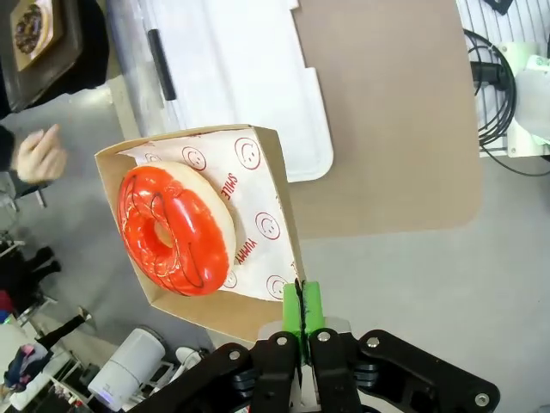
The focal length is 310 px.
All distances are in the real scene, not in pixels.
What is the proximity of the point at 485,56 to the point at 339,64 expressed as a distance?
0.340 m

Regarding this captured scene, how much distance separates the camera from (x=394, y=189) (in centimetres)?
49.6

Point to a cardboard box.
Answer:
(271, 185)

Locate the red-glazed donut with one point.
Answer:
(177,227)

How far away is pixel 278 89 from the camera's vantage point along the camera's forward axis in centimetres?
45.9

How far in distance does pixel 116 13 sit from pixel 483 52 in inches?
28.17

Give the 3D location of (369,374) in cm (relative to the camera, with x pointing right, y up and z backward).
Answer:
(3.5, -5.6, -9.5)

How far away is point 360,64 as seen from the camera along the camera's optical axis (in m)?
0.425

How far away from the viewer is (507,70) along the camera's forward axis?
0.439 metres

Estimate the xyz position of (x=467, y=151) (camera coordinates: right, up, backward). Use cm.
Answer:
(32.4, 10.2, -43.3)

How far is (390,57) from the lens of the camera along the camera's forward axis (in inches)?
16.15

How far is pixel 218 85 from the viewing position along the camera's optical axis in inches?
18.51

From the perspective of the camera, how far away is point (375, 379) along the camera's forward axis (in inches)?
3.74

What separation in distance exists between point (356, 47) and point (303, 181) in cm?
23.7

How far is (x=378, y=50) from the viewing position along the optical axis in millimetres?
410

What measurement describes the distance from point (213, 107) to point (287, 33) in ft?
0.556
